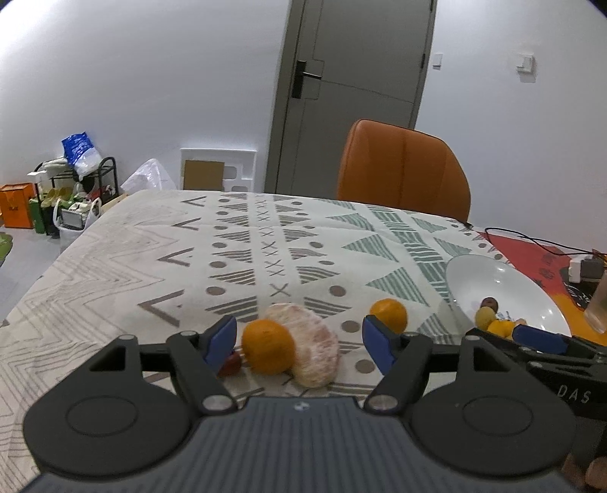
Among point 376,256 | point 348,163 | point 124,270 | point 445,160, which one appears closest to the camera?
point 124,270

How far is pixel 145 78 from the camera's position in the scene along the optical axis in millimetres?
1239

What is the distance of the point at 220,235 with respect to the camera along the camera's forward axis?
0.363 m

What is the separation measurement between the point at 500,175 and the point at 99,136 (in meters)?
2.217

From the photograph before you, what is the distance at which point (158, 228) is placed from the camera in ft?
1.175

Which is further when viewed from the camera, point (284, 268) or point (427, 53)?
point (427, 53)

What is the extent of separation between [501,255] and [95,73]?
2114mm

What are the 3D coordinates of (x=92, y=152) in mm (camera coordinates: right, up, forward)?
(-1301, 626, 1322)

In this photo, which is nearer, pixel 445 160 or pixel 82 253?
pixel 82 253

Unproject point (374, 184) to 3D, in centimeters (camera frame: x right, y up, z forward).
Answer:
(20.0, 18.9, 74.4)

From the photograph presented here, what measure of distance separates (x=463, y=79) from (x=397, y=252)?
4.385ft

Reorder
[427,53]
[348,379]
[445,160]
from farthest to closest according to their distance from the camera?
1. [427,53]
2. [445,160]
3. [348,379]

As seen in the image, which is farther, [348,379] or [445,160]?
[445,160]

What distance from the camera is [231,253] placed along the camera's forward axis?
331mm

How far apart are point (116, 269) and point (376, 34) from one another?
1.781 meters

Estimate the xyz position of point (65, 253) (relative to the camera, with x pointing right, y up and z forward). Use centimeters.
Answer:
(-30.7, 0.0, 27.2)

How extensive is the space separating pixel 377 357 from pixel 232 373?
125 mm

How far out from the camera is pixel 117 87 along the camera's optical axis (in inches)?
48.10

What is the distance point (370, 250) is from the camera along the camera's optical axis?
385 mm

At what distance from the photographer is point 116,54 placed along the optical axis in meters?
1.100

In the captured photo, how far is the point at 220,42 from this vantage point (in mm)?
1213

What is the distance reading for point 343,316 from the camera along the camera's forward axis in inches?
10.76

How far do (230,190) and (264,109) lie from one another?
52.7cm
